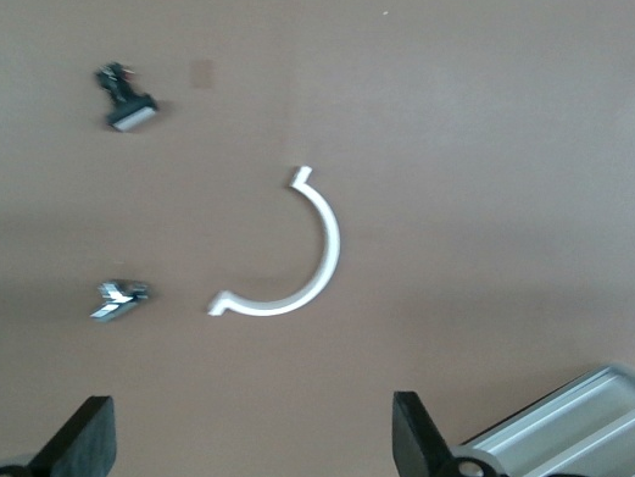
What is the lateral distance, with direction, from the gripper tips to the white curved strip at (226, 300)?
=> 0.057 m to the left
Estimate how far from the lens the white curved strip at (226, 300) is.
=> roughly 0.534 m
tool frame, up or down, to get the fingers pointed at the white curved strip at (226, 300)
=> down
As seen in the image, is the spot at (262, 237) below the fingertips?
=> no
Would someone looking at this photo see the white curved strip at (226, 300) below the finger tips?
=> no
